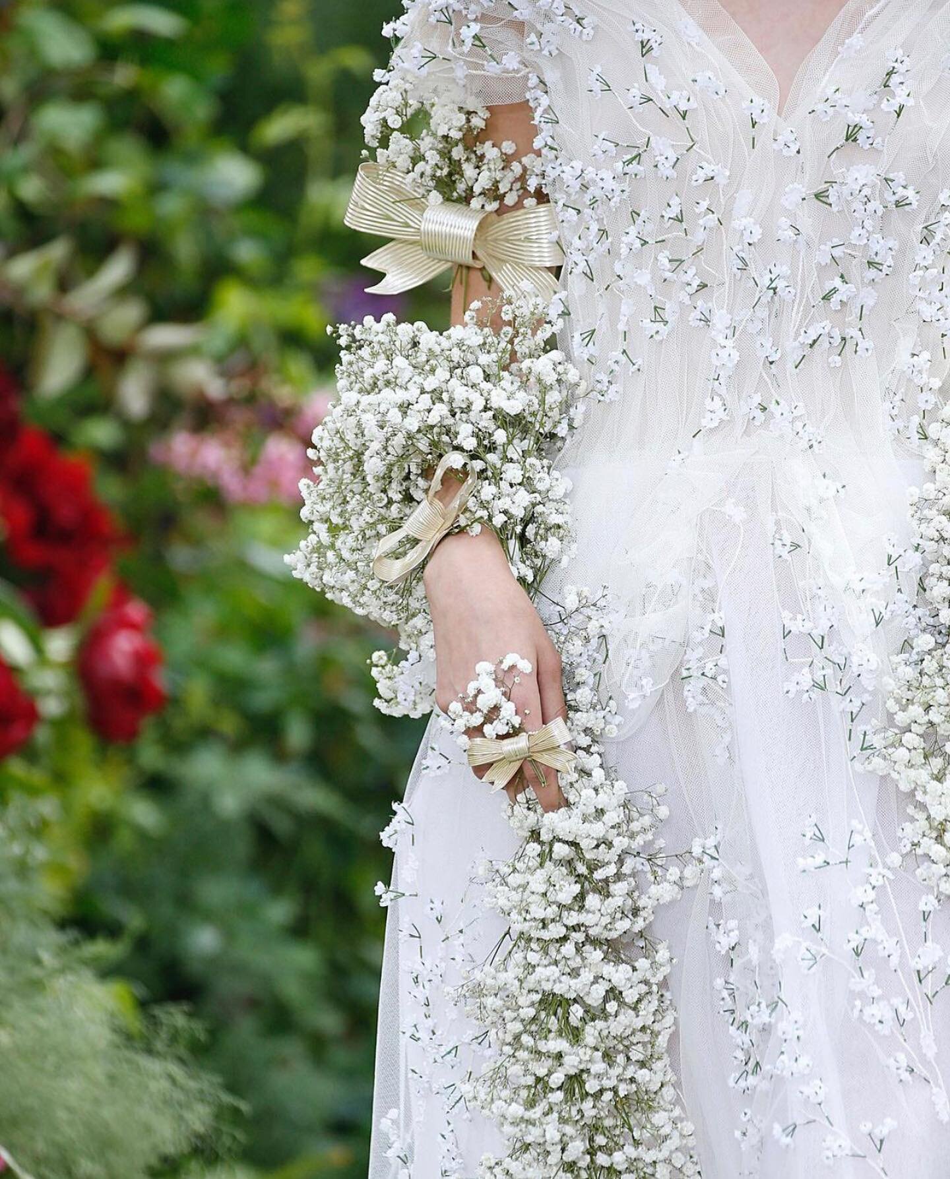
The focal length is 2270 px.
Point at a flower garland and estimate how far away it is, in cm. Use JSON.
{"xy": [405, 448], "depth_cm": 132.7}
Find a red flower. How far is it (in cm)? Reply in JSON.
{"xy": [122, 668], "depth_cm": 198.5}
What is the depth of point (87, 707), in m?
2.007
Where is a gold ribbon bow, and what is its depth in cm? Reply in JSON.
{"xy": [450, 237], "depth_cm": 137.5}
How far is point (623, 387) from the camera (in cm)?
132.6
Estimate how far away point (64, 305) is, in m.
2.170
